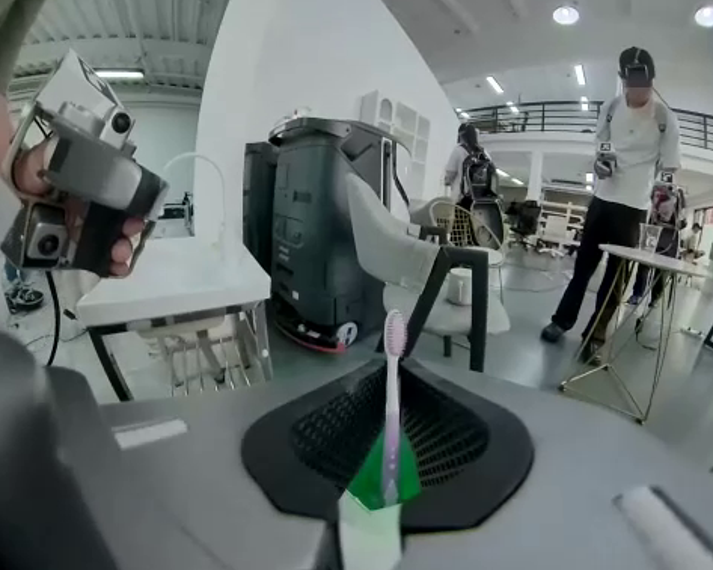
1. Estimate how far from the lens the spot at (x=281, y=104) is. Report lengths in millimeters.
Its depth is about 1597 millimeters.
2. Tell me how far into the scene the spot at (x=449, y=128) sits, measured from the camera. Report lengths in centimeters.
Depth: 301.6 centimeters.
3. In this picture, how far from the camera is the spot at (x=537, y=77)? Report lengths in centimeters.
Its depth is about 305.6 centimeters.
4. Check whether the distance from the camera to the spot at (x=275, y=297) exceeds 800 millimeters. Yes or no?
Yes
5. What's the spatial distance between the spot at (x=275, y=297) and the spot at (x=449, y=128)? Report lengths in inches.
Straight line: 146.3 inches.
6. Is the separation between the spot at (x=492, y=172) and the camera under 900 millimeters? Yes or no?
No
